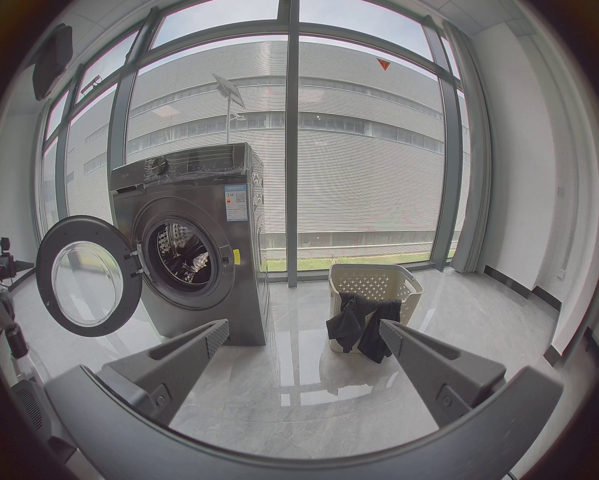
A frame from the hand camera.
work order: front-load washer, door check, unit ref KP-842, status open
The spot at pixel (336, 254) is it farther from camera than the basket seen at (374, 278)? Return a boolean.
True
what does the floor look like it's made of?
it looks like shiny stone or marble-look tile.
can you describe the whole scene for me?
a dark front-loading washing machine stands with its door open in a bright room, next to a light plastic basket with dark clothes hanging over the edge. behind them are tall windows looking out at a big grey building. two dark gripper fingers reach in from the bottom of the view.
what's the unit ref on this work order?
the unit ref is KP-842.
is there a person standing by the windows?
no, nobody is standing by the windows.
